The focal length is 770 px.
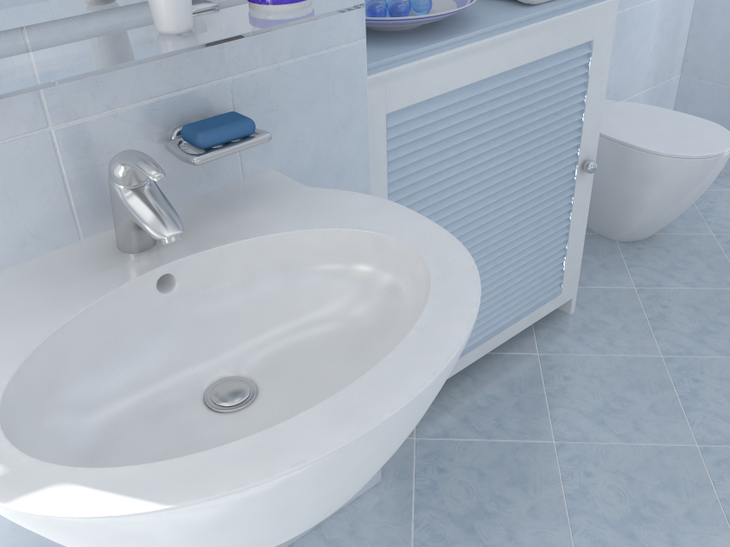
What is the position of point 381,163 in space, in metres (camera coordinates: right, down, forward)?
(0.03, -0.21, 1.47)

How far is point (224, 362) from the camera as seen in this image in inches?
39.3

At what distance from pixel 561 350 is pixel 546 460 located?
16.5 inches

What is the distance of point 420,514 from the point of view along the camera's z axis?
65.3 inches

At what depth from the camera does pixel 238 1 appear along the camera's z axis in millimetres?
985

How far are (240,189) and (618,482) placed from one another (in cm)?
113

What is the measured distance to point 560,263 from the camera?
2.09 m

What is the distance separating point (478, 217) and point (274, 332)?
84cm

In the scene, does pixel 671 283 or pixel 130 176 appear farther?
pixel 671 283

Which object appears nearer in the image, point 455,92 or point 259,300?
point 259,300

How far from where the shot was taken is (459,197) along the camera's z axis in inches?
66.1

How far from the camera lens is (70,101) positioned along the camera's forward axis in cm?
93

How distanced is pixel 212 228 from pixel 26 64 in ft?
1.04

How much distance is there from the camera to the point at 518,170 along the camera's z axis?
1.79 metres

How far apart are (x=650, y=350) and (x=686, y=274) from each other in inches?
17.2

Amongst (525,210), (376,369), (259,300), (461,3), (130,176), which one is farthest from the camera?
(525,210)

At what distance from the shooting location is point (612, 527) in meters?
1.61

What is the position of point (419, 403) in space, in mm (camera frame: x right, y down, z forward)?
(54, 129, 756)

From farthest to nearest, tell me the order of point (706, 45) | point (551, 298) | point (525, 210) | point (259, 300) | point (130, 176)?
1. point (706, 45)
2. point (551, 298)
3. point (525, 210)
4. point (259, 300)
5. point (130, 176)

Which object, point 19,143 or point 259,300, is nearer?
point 19,143

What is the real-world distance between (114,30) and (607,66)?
1326mm

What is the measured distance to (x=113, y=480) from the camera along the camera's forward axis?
2.19 ft

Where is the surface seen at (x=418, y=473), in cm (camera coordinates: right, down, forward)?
(12, 46, 176)
